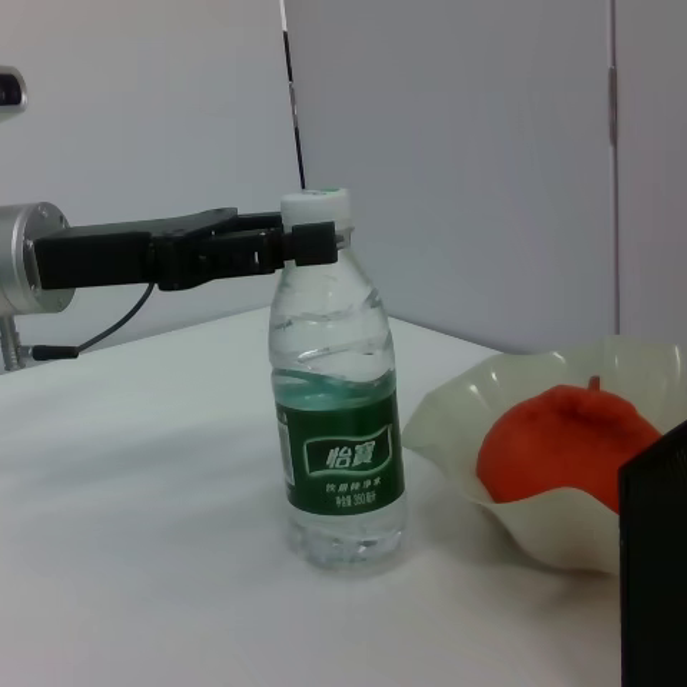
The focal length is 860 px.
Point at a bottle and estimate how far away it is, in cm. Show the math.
Position in the image: (332, 347)
Opposite edges: (317, 192), (351, 567)
Size in pixels = sqrt((351 - 317)**2 + (567 - 192)**2) = 377 px
True size ~ 17.7 cm
Distance = focal length * true size / size in pixels = 860 * 17.7 / 377 = 40.4 cm
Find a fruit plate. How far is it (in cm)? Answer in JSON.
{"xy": [564, 528], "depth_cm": 36.9}
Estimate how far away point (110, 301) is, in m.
0.888
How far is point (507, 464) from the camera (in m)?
0.410
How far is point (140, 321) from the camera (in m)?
0.903
